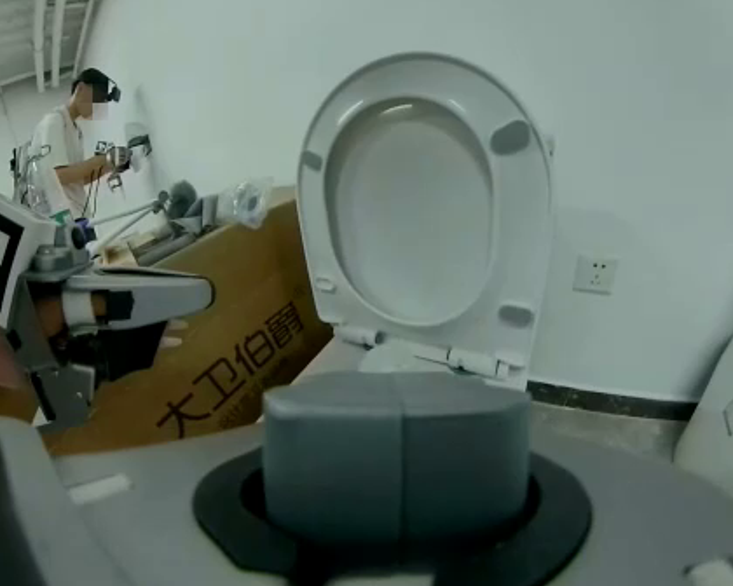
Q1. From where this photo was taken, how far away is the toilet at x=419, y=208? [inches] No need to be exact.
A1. That's 12 inches.

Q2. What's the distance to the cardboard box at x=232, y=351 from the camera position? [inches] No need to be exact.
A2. It's 18 inches away.

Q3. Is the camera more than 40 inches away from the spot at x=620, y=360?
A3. Nope.

